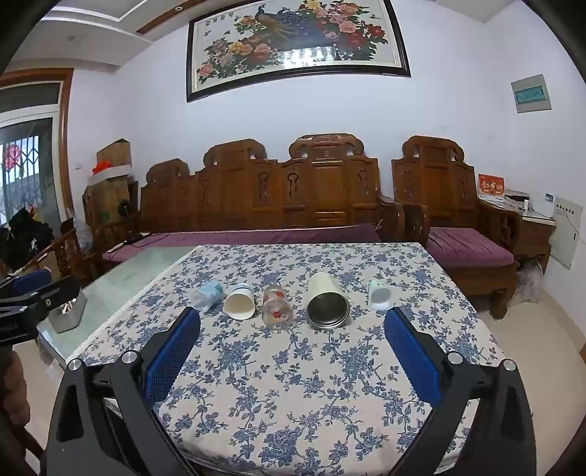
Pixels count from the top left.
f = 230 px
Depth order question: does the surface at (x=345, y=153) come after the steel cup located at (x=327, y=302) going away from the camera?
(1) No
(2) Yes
(2)

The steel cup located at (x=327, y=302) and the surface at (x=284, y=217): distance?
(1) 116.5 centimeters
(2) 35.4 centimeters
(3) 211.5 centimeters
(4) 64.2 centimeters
(1)

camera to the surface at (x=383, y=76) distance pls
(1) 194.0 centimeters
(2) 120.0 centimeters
(2)

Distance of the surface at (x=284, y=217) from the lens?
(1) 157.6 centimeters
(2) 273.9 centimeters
(1)

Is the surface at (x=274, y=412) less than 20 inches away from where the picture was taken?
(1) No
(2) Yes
(2)

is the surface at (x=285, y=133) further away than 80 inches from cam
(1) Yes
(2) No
(2)

